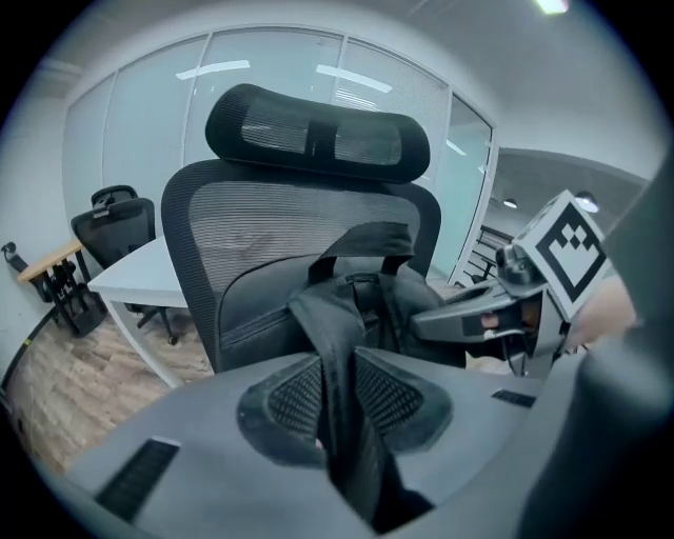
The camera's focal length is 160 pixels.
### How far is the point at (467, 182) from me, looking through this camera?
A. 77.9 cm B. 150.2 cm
B. 150.2 cm

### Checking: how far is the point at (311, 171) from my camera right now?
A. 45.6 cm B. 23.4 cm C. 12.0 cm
B. 23.4 cm

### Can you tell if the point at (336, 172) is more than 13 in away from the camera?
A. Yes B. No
B. No

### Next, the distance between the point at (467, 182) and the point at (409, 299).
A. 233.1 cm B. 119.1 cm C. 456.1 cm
A. 233.1 cm

